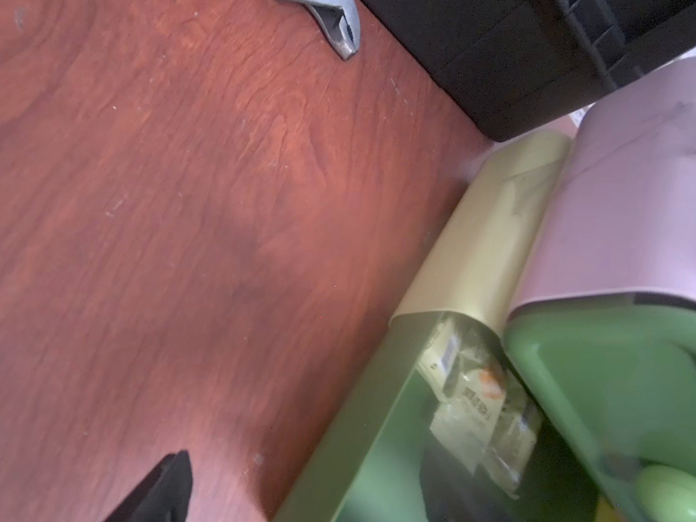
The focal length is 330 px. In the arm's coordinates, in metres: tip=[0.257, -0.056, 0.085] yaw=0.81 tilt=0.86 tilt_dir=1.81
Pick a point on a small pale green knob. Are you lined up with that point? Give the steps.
Small pale green knob: at (678, 499)
Spot straight below the gripper: (226, 413)
Error right in the image ≈ 0.155 m
Error up in the image ≈ -0.029 m
Image right, in the arm's axes = (cos(yaw), sin(yaw)) = (cos(0.81), sin(0.81)) = (0.689, 0.724)
Image up, in the arm's axes = (-sin(yaw), cos(yaw)) = (-0.724, 0.689)
Move = error right × image right + error up × image up = 0.155 × (0.689, 0.724) + (-0.029) × (-0.724, 0.689) = (0.128, 0.092) m
Target = tip + move = (0.257, -0.056) + (0.128, 0.092) = (0.385, 0.036) m
Distance to move = √(0.128² + 0.092²) = 0.158 m
Lined up (within 0.02 m)? 0.158 ≥ 0.02, so no
